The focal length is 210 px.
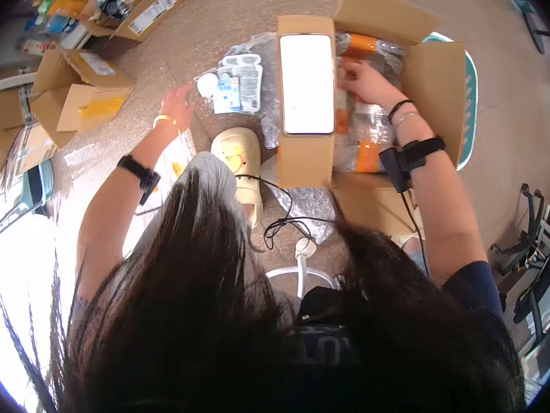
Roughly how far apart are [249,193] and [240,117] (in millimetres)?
182

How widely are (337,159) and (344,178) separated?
0.125ft

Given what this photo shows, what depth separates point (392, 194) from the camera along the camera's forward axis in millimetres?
341

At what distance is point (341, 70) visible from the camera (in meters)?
0.309

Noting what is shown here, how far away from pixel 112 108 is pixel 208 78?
291 millimetres

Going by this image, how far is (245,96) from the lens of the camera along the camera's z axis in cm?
42.0

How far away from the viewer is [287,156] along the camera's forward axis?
32.6 centimetres

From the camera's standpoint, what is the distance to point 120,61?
35.1 cm

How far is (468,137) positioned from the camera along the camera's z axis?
33.8 cm

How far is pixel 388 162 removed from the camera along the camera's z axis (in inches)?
11.28

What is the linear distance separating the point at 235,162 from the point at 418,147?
0.333 m

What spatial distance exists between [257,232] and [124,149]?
0.466 meters

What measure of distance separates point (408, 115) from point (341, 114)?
138 mm

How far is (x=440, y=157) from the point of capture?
204 mm

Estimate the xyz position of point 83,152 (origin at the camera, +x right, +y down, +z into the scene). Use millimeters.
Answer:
(-615, -170, 453)

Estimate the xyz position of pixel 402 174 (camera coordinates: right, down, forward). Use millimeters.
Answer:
(188, -46, 271)

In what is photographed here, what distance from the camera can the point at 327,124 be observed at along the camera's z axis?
11.20 inches

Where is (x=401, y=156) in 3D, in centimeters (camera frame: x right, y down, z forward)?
(18.4, -7.1, 26.2)
